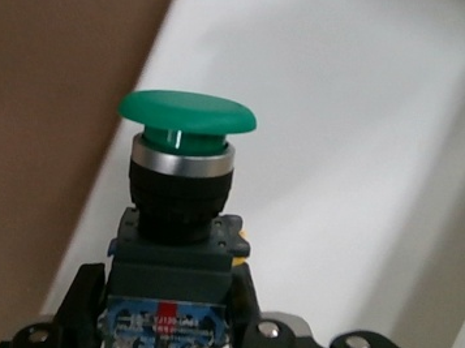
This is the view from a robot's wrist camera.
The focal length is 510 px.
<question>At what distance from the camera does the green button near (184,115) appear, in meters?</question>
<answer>roughly 0.127 m</answer>
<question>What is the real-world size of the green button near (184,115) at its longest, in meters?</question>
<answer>roughly 0.032 m</answer>
